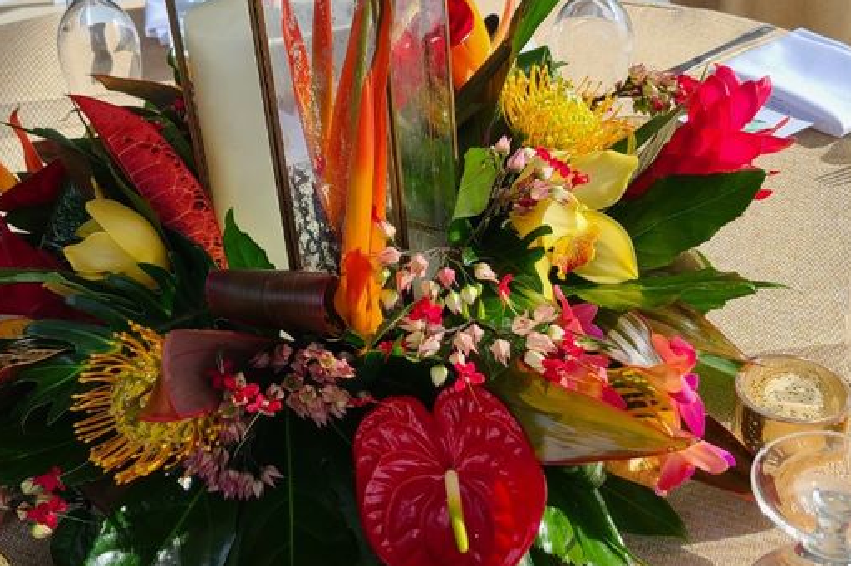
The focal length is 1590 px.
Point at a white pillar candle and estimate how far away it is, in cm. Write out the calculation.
Pixel: (235, 120)
Opposite edges: (208, 0), (278, 266)
Span in pixels = √((278 - 208)² + (266 - 0)²) = 275 px
Actual span ≈ 15.2 cm
Depth = focal length · actual span / span in pixels = 1590 · 15.2 / 275 = 87.9 cm
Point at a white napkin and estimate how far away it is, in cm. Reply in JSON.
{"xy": [825, 80], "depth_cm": 137.2}
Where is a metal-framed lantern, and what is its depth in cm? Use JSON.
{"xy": [304, 7], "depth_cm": 83.9}
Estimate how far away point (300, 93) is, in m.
0.855
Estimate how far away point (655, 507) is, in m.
0.924
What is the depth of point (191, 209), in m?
0.917
